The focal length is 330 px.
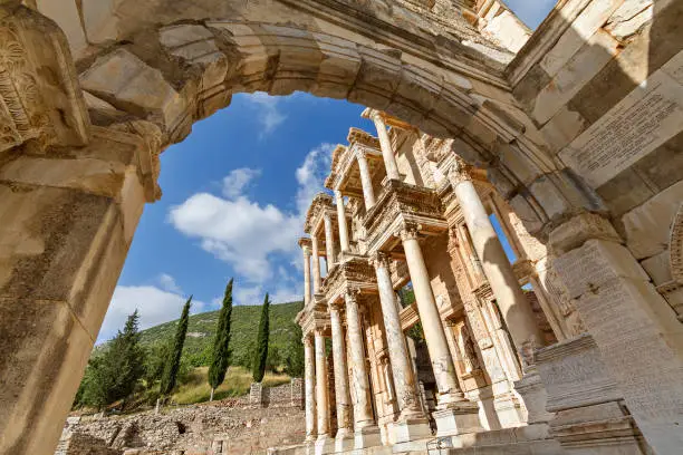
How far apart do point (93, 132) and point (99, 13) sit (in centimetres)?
127

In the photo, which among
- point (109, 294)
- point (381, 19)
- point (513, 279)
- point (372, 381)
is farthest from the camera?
point (372, 381)

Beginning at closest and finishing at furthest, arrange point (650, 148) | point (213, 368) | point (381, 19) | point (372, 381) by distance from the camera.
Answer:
point (650, 148) < point (381, 19) < point (372, 381) < point (213, 368)

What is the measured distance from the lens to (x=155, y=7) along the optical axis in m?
2.79

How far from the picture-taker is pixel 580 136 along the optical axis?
13.5 feet

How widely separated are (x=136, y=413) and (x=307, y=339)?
1778 centimetres

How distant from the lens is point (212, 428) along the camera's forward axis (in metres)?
21.5

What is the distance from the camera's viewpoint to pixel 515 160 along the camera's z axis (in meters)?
4.17

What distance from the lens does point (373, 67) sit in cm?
376

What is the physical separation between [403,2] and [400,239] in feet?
23.1

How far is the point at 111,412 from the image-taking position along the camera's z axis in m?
26.3

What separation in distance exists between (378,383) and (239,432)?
1097 cm

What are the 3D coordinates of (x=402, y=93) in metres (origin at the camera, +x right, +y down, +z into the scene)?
(0.73, -1.62, 3.98)

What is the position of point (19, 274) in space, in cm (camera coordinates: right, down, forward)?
(-135, 20, 139)

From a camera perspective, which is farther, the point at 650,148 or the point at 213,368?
the point at 213,368

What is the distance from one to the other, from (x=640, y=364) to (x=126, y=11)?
203 inches

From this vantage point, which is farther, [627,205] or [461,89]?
[461,89]

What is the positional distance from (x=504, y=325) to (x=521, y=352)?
359 centimetres

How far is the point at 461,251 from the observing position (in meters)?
11.6

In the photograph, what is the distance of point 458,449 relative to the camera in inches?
251

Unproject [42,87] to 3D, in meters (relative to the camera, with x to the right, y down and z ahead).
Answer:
(-1.41, -0.66, 1.56)

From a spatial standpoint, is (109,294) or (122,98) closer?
(109,294)

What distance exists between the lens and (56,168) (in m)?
1.71
